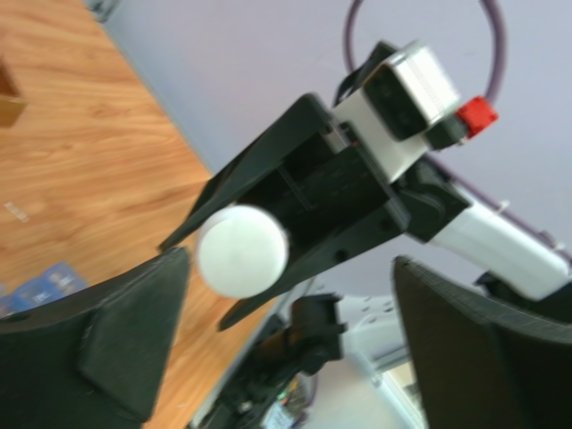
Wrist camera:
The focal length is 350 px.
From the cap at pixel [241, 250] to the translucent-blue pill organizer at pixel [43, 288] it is 10.5 in.
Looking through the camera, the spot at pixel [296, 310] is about 18.6 in away.
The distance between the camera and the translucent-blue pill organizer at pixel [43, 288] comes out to 12.7 in.
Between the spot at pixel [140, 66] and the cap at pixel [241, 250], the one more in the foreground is the cap at pixel [241, 250].
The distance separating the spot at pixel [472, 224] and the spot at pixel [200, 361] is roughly 14.0 in.
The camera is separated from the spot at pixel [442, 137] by 7.4 in.
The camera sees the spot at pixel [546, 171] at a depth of 23.2 in.
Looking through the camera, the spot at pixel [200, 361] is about 17.4 in away.
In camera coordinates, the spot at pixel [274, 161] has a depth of 7.9 in.
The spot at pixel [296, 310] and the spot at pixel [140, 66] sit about 26.6 in from each other.
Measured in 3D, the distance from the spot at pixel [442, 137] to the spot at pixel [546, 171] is 21.0 in.
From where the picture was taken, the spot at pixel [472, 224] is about 13.0 in away.
